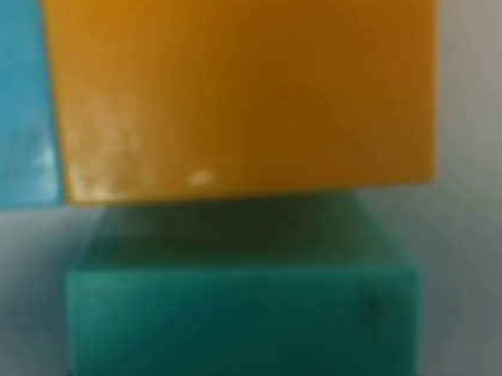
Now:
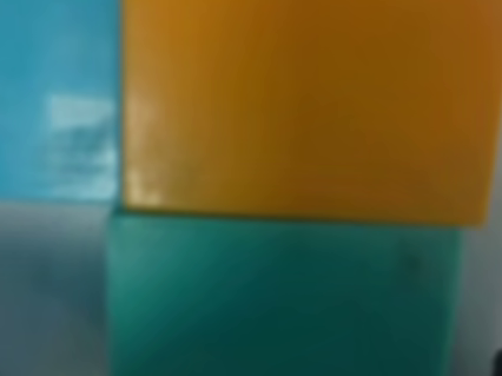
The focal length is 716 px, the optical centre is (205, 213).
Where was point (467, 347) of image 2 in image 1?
[455, 306]
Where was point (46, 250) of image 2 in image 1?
[10, 261]
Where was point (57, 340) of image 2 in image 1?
[34, 351]
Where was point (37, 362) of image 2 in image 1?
out of view
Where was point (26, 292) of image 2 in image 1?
out of view
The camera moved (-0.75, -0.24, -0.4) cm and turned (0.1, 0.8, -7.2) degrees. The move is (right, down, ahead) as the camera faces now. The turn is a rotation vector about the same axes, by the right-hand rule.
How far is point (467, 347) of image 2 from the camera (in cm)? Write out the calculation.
Same point in image 1: (455, 306)
Lens distortion: small
With the camera's turn undone = (455, 306) rotated by (-0.1, -0.8, 7.2) degrees = (430, 337)
Disparity in x = 430 − 467 = -37 px
Pixels from centre = 430 − 205 = 225 px
Depth = (focal length × move right − pixels from centre × move ahead) / disparity = (716 × (-0.75) − 225 × (-0.4)) / (-37) = (-537 − (-90)) / (-37) = -447 / (-37) = 12.1 cm
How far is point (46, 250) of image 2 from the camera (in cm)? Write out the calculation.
Same point in image 1: (10, 261)
Lens distortion: small
With the camera's turn undone = (10, 261) rotated by (-0.1, -0.8, 7.2) degrees = (-5, 237)
Disparity in x = -5 − 46 = -51 px
Pixels from centre = -5 − 205 = -210 px
Depth = (focal length × move right − pixels from centre × move ahead) / disparity = (716 × (-0.75) − (-210) × (-0.4)) / (-51) = (-537 − 84) / (-51) = -621 / (-51) = 12.2 cm
